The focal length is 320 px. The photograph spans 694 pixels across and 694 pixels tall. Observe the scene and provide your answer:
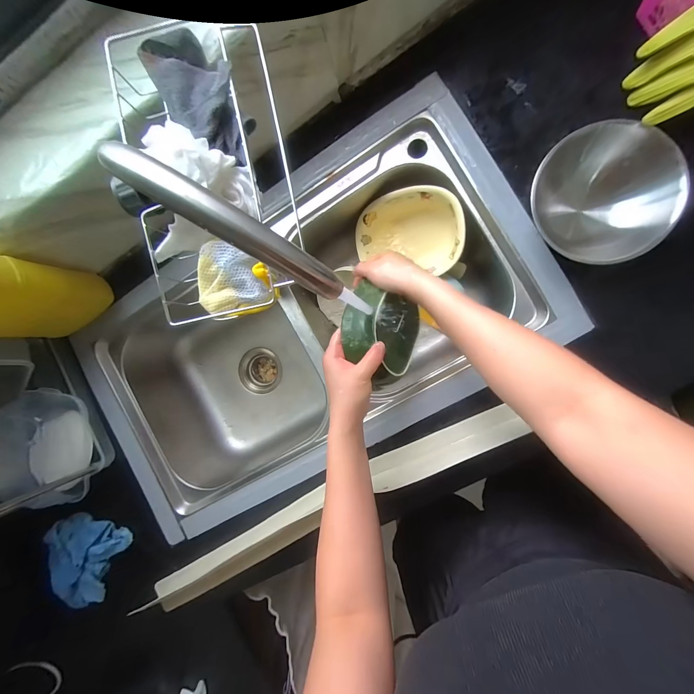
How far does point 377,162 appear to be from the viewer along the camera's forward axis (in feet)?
1.661

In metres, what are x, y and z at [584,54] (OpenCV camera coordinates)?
(0.322, -0.396, 0.431)

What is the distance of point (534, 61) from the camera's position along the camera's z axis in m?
0.443

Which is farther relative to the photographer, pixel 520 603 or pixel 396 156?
pixel 396 156

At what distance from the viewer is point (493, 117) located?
1.497 feet

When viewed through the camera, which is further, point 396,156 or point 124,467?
point 124,467

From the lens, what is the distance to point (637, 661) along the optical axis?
17.0cm

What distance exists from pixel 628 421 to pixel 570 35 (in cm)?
52.3

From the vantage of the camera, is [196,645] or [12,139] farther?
[196,645]

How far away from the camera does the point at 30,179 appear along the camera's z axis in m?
0.398

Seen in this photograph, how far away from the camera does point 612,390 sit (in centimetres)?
25.7

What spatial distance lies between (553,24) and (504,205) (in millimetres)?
237

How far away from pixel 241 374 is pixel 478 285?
0.560m

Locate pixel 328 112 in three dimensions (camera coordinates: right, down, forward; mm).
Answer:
(-29, -367, 497)

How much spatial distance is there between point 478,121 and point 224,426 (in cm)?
76.7

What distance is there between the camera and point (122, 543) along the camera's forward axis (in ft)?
1.937

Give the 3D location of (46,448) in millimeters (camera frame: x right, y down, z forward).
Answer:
(-532, 180, 564)

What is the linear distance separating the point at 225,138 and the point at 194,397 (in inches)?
23.35

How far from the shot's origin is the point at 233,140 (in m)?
0.309

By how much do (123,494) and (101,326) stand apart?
319mm

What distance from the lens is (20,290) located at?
1.467 ft

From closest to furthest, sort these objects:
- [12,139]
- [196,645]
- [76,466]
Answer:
[12,139], [76,466], [196,645]

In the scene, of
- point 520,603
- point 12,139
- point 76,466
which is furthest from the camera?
point 76,466
